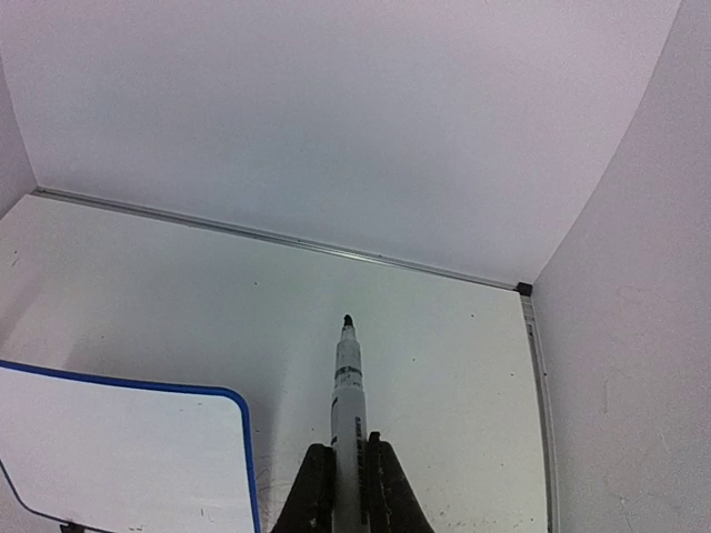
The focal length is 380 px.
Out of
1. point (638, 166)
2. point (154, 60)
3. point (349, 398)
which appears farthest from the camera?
point (154, 60)

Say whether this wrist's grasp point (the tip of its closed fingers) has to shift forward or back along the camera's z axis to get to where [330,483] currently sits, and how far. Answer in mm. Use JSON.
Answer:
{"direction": "back", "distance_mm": 21}

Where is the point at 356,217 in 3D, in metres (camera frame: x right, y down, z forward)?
(0.014, -0.086, 0.654)

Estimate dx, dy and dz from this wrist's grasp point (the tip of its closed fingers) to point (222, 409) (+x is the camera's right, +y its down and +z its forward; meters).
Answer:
(-0.098, 0.057, 0.174)

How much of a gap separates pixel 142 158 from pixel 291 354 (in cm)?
45.7

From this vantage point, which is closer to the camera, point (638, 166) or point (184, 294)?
point (638, 166)

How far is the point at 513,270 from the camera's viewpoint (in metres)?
0.680

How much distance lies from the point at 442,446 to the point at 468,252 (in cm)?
35.1

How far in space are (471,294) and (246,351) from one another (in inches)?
15.43

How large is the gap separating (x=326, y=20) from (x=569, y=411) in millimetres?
641

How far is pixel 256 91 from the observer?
513mm

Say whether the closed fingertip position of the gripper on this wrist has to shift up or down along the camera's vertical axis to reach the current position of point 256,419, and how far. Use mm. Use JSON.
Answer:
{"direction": "down", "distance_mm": 141}

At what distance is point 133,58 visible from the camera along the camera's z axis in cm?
48.3

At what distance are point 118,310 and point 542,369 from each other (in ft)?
2.244

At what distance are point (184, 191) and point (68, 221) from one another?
0.267 m

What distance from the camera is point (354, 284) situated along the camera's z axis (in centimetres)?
62.8

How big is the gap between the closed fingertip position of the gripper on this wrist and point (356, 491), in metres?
0.024

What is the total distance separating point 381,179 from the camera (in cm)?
59.3

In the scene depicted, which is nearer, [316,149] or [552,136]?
[552,136]

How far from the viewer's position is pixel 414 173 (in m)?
0.576

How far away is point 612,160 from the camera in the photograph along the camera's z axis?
48.2 centimetres

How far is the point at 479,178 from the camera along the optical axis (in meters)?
0.560

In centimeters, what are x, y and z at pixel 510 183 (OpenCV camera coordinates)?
(25.4, -13.0, 55.5)

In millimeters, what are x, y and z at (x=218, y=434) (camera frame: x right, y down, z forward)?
(-103, 134, 273)

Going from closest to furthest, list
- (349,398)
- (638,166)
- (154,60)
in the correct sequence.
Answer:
(349,398) → (638,166) → (154,60)

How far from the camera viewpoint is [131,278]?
0.566 metres

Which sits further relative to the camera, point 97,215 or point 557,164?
point 97,215
